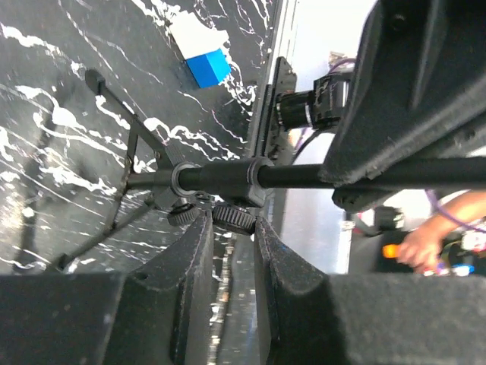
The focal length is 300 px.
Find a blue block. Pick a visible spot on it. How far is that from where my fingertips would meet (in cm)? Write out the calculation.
Where the fingertips would meet: at (233, 221), depth ≈ 14.9 cm
Blue block: at (209, 68), depth ≈ 34.6 cm
Forward = object depth - fingertip depth = 34.6 - 14.9 = 19.7 cm
Right of the fingertips ≈ -3.0 cm
Down from the fingertips ≈ -15.4 cm
Straight-line distance = sqrt(forward^2 + right^2 + down^2) = sqrt(19.7^2 + (-3.0)^2 + (-15.4)^2) = 25.2 cm
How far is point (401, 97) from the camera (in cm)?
10.1
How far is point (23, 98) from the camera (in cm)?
22.0
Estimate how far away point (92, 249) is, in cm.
26.4
